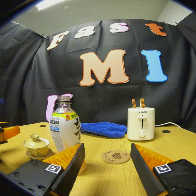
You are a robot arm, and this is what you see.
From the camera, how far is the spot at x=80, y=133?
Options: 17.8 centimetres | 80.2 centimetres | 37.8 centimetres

17.8 centimetres

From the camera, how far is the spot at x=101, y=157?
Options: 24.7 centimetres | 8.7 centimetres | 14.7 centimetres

24.7 centimetres

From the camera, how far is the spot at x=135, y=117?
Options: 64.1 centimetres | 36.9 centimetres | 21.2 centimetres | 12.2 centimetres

36.9 centimetres

